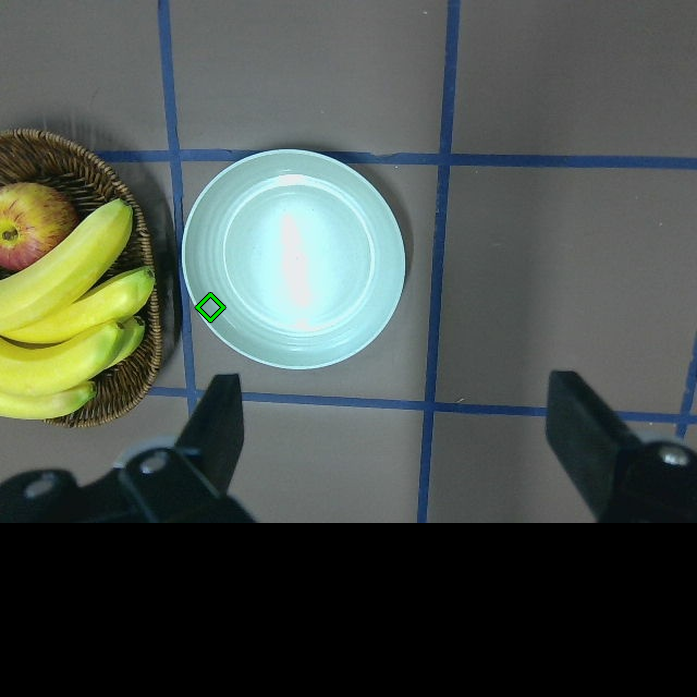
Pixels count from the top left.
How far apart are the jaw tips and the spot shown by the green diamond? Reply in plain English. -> It's 34 centimetres.
